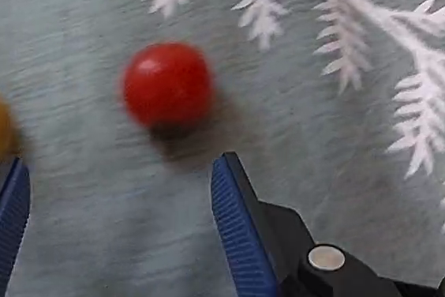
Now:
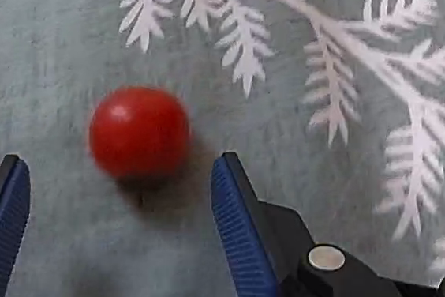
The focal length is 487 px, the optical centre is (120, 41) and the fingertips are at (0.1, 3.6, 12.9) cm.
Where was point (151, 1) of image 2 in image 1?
out of view
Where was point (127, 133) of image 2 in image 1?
[155, 85]
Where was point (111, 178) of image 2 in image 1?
[143, 128]
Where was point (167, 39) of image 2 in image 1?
[189, 5]
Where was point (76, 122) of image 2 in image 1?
[107, 82]
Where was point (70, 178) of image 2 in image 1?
[104, 132]
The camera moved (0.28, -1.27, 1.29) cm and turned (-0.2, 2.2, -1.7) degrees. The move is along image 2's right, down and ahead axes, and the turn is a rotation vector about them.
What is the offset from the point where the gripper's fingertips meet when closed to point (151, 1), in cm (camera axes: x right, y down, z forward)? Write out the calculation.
Match in image 1: out of view, so can't triangulate
Estimated depth ≈ 18.4 cm
Right of the camera = (x - centre x) * depth / focal length = (151 - 120) * 18.4 / 487 = 1.2 cm
Down from the camera = (y - centre y) * depth / focal length = (1 - 41) * 18.4 / 487 = -1.5 cm
Offset = (right, down, depth) - fingertips = (1.2, -1.5, 18.4) - (0.1, 3.6, 12.9) = (1.1, -5.1, 5.5) cm
Between the fingers? no
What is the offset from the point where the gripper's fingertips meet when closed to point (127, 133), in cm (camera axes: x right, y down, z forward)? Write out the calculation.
Match in image 1: (155, 85)
Lens distortion: small
Corrected for the turn = (155, 85) rotated by (0.2, -2.2, 1.7) degrees = (135, 84)
Disparity in y = 84 - 133 = -49 px
Pixels from centre = 84 - 41 = 43 px
Depth = (focal length * move down - pixels from centre * move ahead) / disparity = (487 * (-1.27) - 43 * 1.29) / (-49) = (-618.49 - 55.47) / (-49) = -673.96 / (-49) = 13.8 cm
Right of the camera = (x - centre x) * depth / focal length = (127 - 120) * 13.8 / 487 = 0.2 cm
Down from the camera = (y - centre y) * depth / focal length = (133 - 41) * 13.8 / 487 = 2.6 cm
Offset = (right, down, depth) - fingertips = (0.2, 2.6, 13.8) - (0.1, 3.6, 12.9) = (0.1, -1.0, 0.9) cm
Between the fingers? maybe
